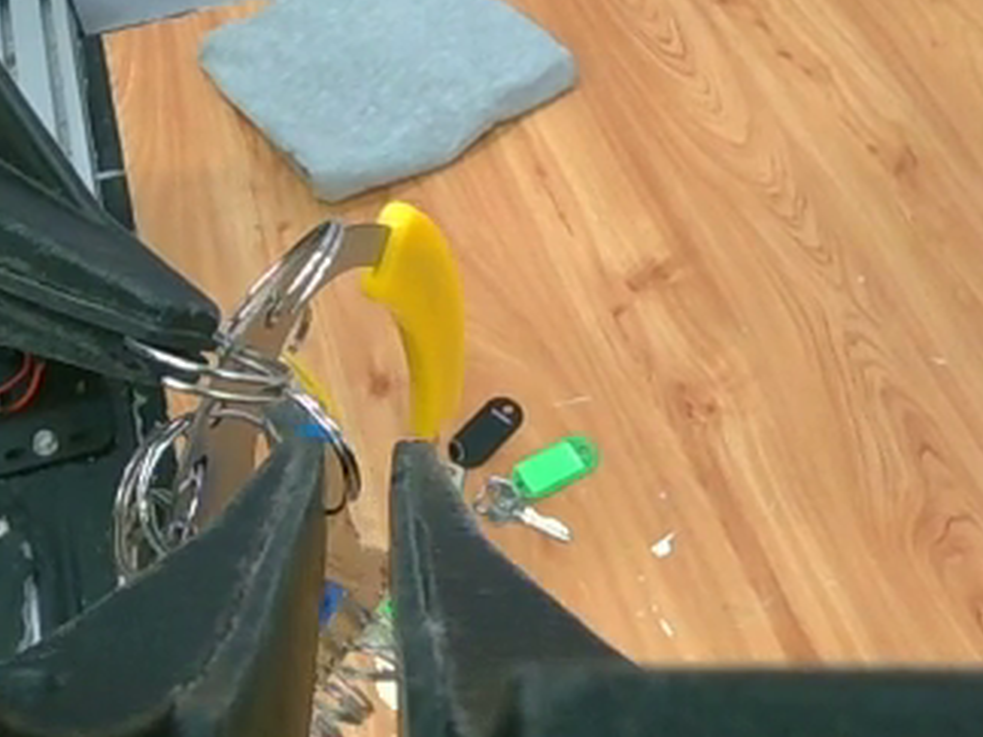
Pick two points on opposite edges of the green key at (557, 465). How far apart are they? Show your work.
Physical size ≈ 4.5 cm
Edges: (517, 486), (593, 448)
Apparent size = sqrt((593 - 517)^2 + (486 - 448)^2) = 85 px
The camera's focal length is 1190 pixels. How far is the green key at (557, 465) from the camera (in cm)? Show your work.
Distance = focal length * physical size / apparent size = 1190 * 4.5 / 85 = 63.0 cm
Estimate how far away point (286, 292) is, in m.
0.163
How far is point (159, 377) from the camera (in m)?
0.151
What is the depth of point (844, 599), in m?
0.563
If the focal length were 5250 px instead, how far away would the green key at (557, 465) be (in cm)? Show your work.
Distance = focal length * physical size / apparent size = 5250 * 4.5 / 85 = 277.9 cm
